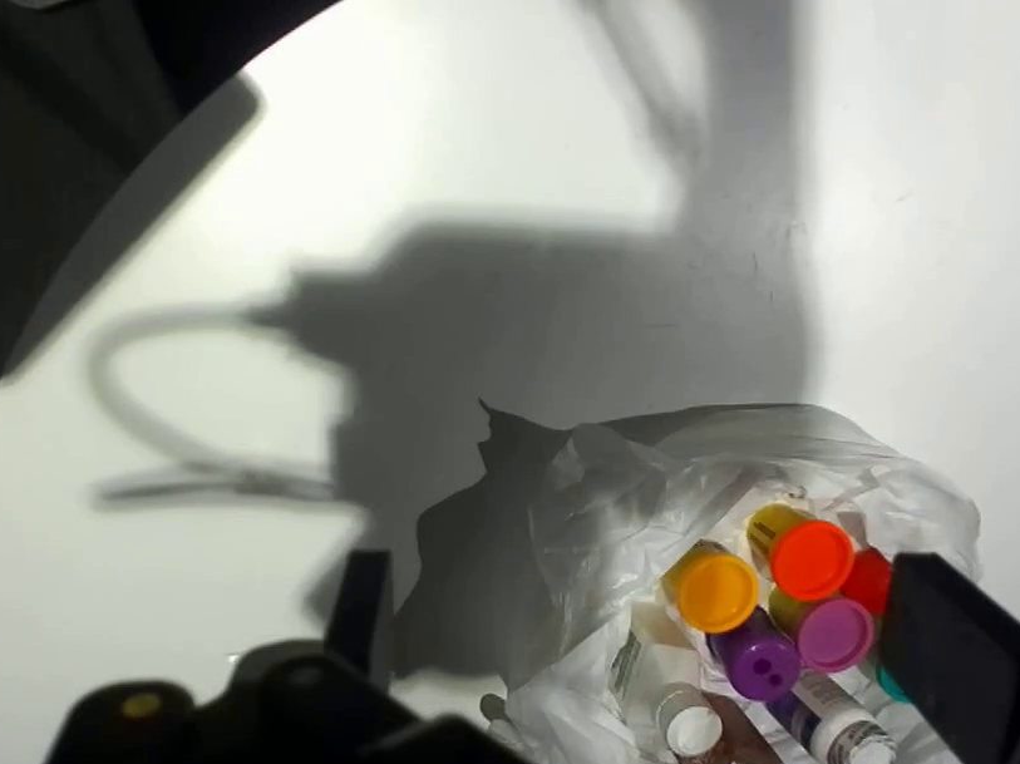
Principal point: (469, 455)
Q1. Please provide the camera-relative position of the white bottle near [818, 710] as an (x, y, z) triple in cm, using the convention x forward, y right, z down.
A1. 61.6, 23.5, 17.0

